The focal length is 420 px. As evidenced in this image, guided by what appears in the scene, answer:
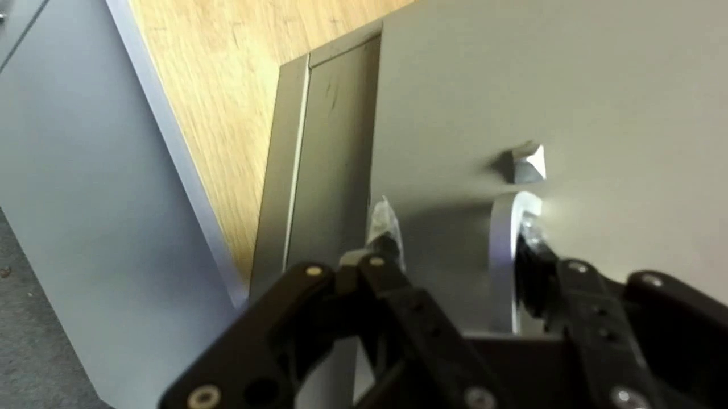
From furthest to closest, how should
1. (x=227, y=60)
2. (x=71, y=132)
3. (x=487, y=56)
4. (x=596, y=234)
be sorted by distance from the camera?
(x=71, y=132) → (x=227, y=60) → (x=487, y=56) → (x=596, y=234)

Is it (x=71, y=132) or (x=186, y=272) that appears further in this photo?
(x=71, y=132)

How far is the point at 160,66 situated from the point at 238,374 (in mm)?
283

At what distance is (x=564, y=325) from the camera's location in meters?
0.10

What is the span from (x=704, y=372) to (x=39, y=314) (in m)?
1.22

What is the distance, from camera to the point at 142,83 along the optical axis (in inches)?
12.19

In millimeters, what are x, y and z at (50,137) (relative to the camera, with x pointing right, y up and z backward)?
(-406, 85, -535)

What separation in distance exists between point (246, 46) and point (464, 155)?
0.24 m

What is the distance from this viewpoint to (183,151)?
1.011 ft

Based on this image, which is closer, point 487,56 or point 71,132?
point 487,56

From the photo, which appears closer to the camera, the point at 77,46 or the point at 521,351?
the point at 521,351

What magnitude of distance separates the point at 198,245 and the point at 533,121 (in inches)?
11.23

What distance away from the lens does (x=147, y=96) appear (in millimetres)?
311

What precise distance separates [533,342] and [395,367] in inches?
1.30

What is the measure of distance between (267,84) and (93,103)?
0.585 ft

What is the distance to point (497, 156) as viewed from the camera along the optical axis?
0.655ft

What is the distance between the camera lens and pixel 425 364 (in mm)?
76

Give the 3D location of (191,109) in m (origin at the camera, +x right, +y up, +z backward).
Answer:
(-0.131, 0.071, -0.312)

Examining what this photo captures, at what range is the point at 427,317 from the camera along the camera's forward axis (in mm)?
93

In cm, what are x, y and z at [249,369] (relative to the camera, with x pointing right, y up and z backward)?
(-2.3, -3.3, -8.2)

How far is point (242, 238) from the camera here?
33.2 centimetres

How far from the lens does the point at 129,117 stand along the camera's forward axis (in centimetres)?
36.0

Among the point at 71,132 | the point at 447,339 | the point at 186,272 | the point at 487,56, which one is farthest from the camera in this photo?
the point at 71,132
